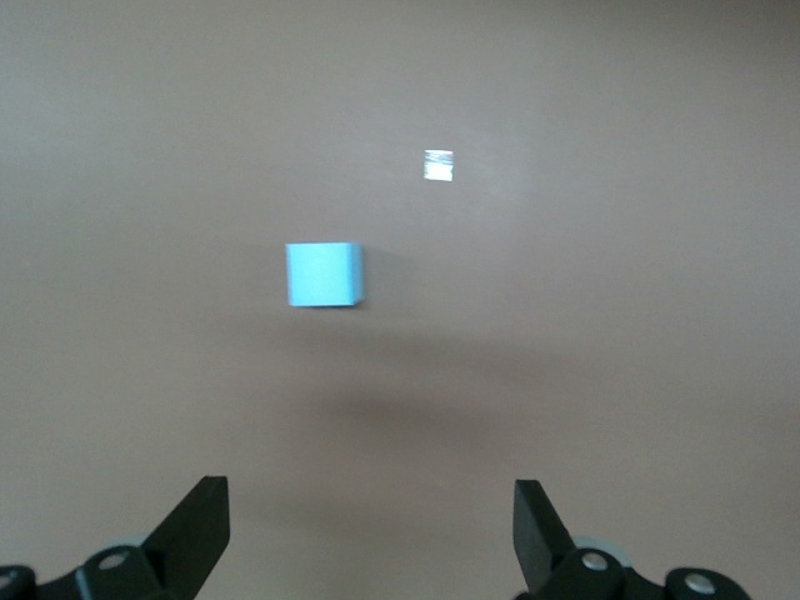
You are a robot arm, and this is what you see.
range to the blue block at (x=323, y=271)	46.4 centimeters
the blue block at (x=323, y=271) measured width	7.4 centimeters
